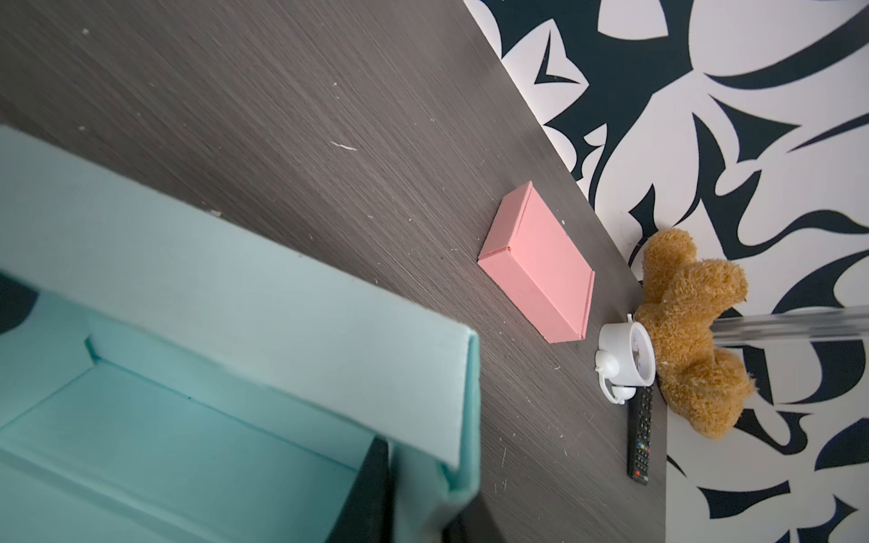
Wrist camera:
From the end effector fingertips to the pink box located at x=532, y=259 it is 25 centimetres.
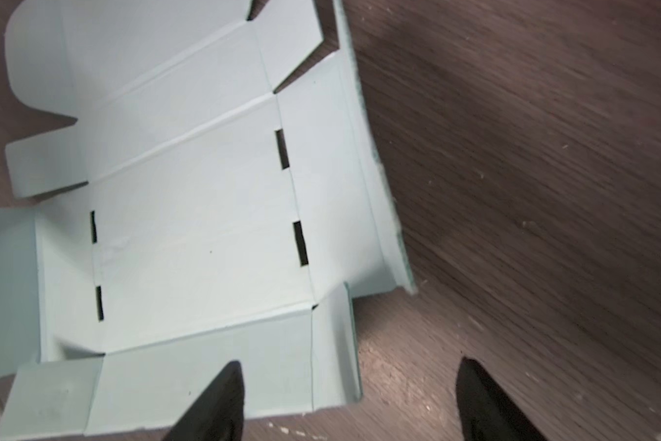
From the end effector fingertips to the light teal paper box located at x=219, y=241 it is 11 centimetres.
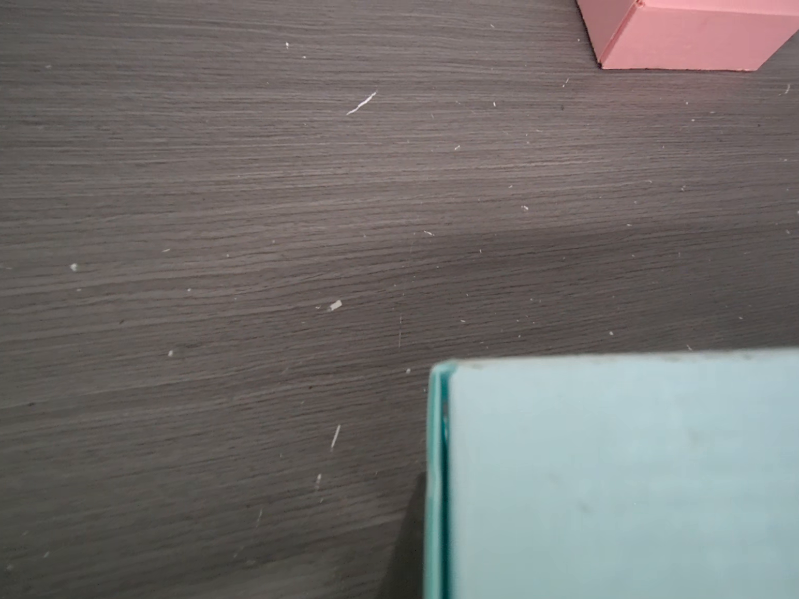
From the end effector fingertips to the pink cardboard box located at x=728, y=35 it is 34 centimetres.
